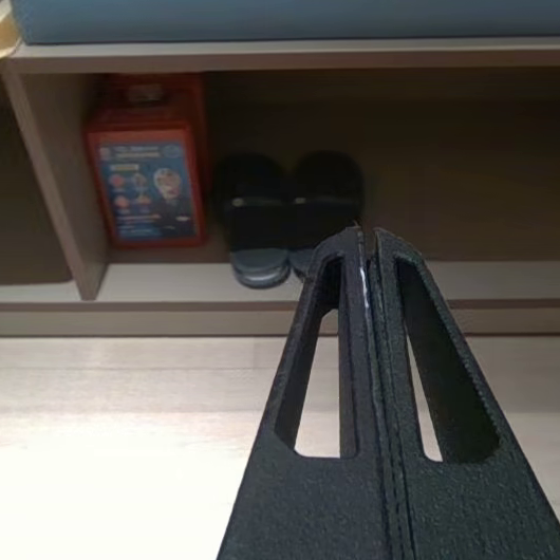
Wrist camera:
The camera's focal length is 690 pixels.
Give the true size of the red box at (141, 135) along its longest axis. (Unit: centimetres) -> 19.8 centimetres
